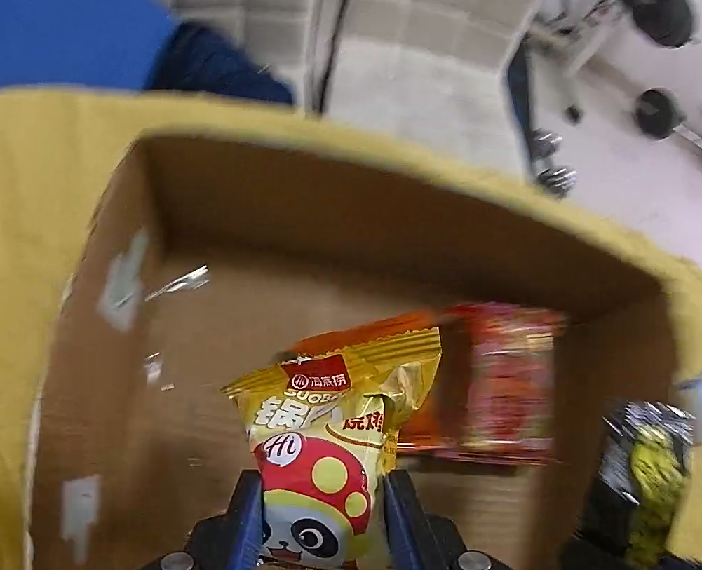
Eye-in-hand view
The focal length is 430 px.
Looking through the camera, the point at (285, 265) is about 31.0 centimeters away.
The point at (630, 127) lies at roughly 185.4 centimeters from the camera.
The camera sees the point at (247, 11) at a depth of 66.9 centimeters.
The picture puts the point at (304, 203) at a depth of 25.9 centimeters.
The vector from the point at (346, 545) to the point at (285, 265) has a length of 23.2 centimeters.
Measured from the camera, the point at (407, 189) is 23.8 centimeters away.
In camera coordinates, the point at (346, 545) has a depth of 9.9 centimeters.
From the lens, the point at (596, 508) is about 15.8 centimeters away.
